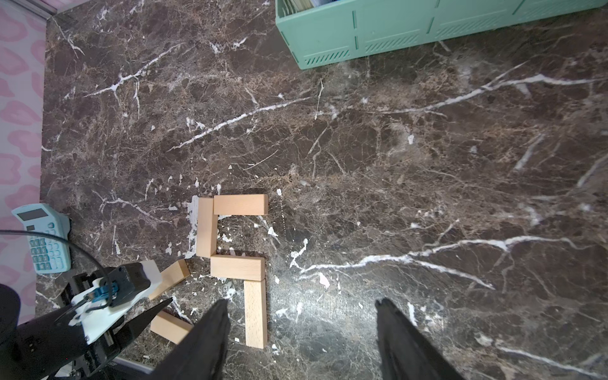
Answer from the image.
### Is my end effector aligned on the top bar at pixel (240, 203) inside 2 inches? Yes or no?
no

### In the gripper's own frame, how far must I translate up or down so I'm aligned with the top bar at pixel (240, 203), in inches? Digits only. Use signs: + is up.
-3.0

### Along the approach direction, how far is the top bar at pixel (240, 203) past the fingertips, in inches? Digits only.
8.7

